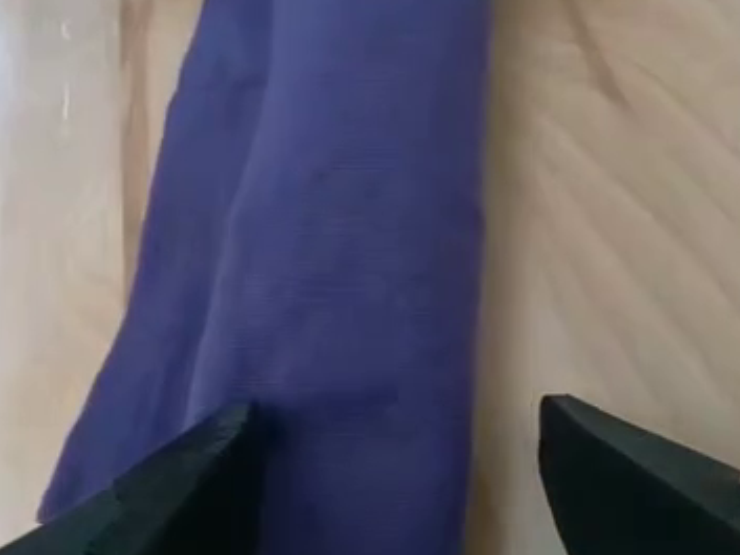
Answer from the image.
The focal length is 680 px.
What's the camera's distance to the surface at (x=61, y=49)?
around 23.1cm
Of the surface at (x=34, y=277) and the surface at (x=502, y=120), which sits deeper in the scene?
the surface at (x=34, y=277)
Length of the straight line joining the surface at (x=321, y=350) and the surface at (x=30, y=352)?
around 9.8cm
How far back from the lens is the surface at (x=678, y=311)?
around 11.2cm
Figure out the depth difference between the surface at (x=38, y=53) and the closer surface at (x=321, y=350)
around 12.2cm
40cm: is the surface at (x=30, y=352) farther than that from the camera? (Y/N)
N
